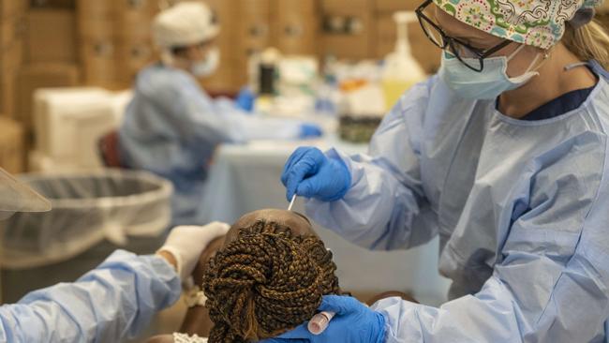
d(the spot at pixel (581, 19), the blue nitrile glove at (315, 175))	0.5 metres
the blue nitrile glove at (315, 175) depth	2.2 metres
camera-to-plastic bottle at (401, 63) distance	3.6 metres
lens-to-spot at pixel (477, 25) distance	2.1 metres
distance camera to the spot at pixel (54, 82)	4.7 metres
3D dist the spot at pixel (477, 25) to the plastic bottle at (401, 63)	1.5 metres
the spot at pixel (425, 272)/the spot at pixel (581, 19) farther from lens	The spot at pixel (425, 272)
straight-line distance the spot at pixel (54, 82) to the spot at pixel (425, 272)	2.1 metres
